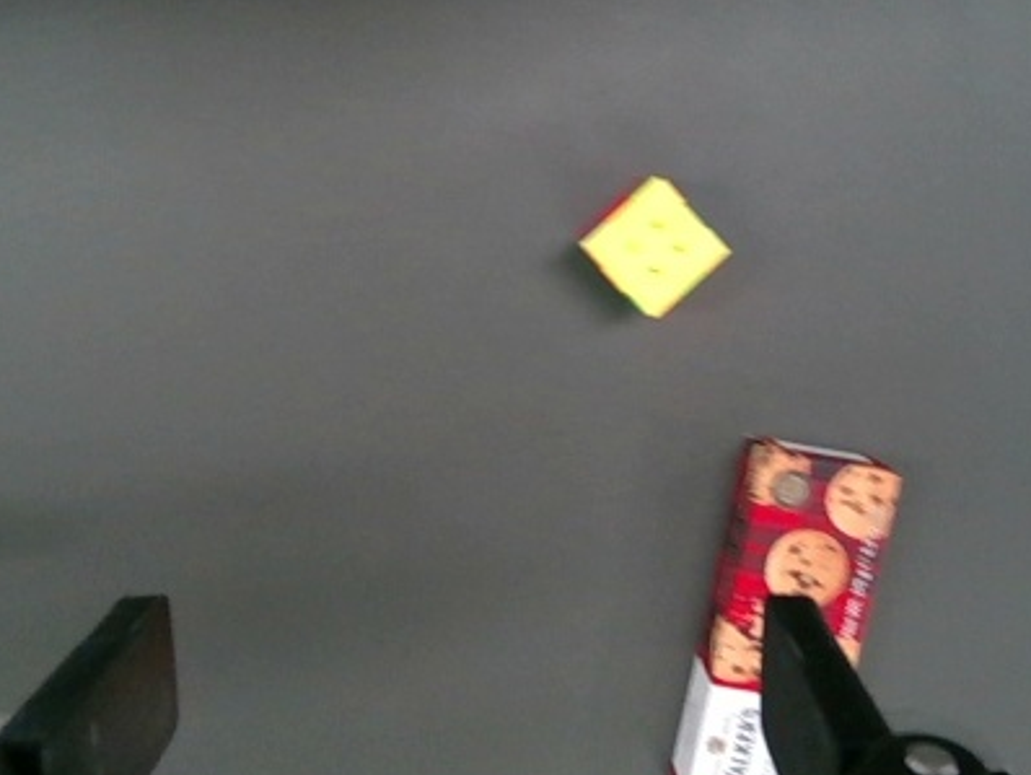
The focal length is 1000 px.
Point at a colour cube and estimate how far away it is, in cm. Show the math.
Location: (659, 247)
Edges: (614, 205), (692, 289)
Apparent size = √((692 − 614)² + (289 − 205)²) = 115 px
Physical size ≈ 6.3 cm
Depth = focal length × physical size ÷ apparent size = 1000 × 6.3 ÷ 115 = 54.8 cm
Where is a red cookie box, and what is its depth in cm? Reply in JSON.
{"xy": [804, 563], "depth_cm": 58.9}
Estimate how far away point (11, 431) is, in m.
0.59
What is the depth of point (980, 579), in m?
0.64
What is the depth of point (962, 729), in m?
0.65
